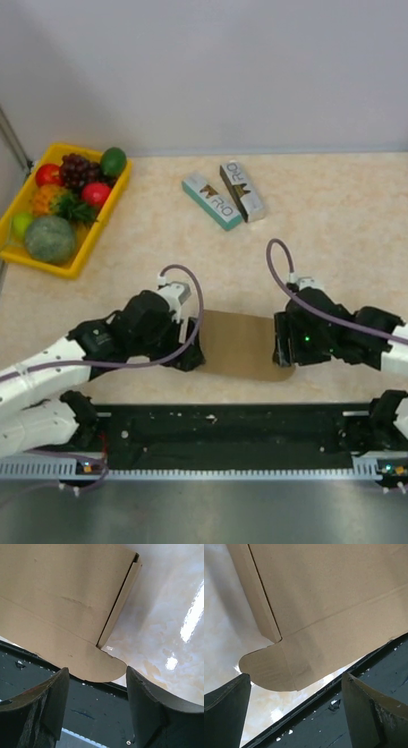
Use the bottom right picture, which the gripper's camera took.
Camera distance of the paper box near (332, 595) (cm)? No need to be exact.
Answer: 16 centimetres.
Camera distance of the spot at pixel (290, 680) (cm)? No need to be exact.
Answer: 16 centimetres.
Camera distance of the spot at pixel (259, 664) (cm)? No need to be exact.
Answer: 15 centimetres.
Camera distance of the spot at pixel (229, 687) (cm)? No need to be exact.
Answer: 11 centimetres.
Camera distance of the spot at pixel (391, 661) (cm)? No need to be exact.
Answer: 29 centimetres.
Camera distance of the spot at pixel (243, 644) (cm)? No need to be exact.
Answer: 19 centimetres.
